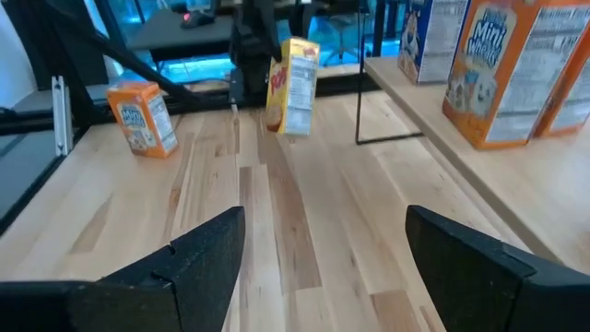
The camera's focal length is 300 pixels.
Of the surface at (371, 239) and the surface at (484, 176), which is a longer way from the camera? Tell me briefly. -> the surface at (371, 239)
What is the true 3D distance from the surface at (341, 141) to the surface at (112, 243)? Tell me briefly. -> Around 37.8 cm.
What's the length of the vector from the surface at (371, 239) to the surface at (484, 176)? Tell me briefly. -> It's about 17.0 cm.
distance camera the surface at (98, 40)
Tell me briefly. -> The camera is 53.9 cm from the surface at (98, 40).
